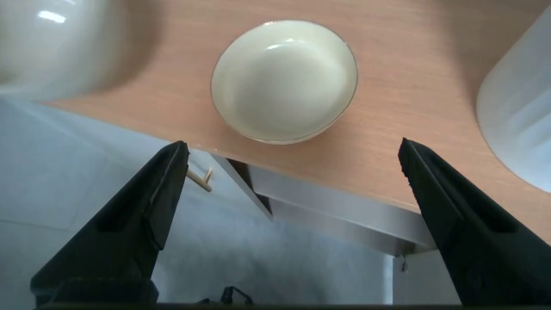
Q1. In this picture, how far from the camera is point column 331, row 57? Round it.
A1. 0.31 meters

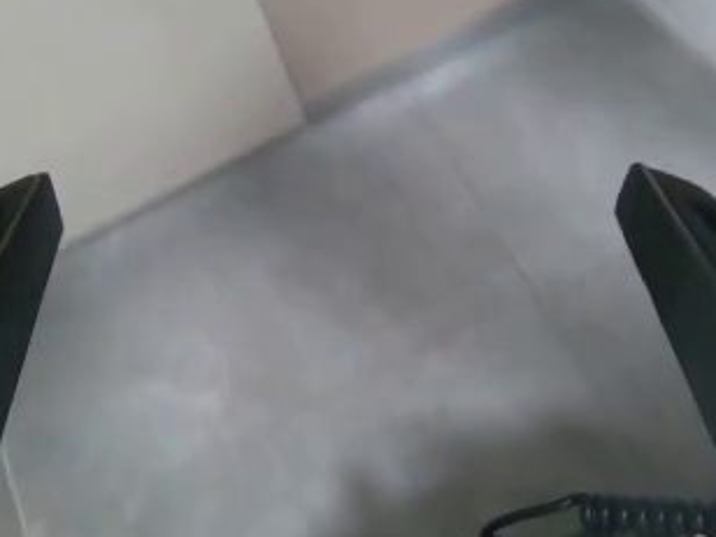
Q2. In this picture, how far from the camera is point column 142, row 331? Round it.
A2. 0.76 meters

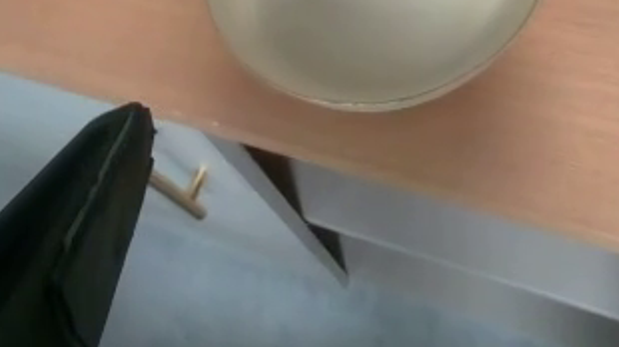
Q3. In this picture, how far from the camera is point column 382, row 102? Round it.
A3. 0.24 meters

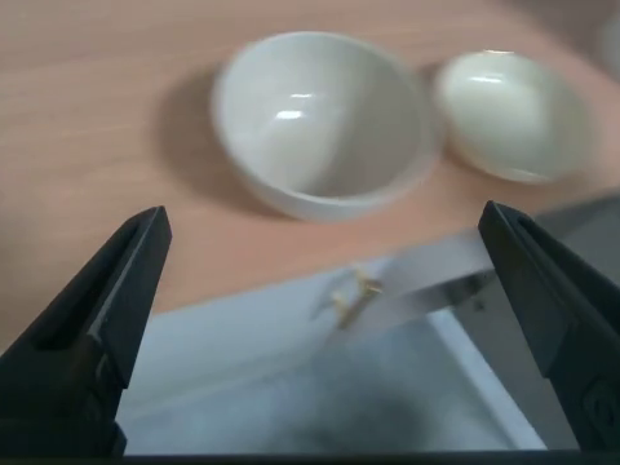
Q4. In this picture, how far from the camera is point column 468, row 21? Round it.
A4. 0.48 meters

